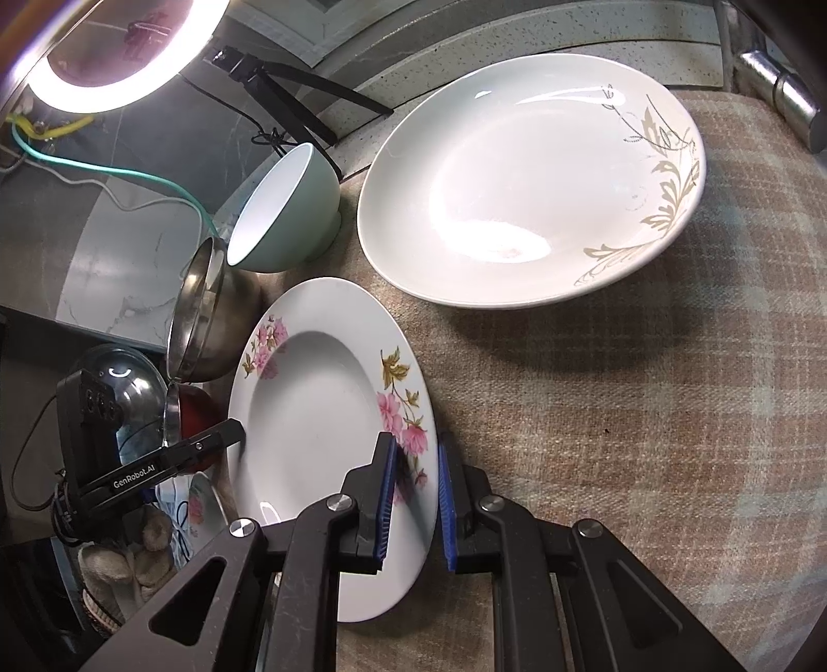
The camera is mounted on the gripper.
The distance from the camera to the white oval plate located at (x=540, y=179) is 13.4 centimeters.
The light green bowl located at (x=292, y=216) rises 5.7 centimeters from the table.
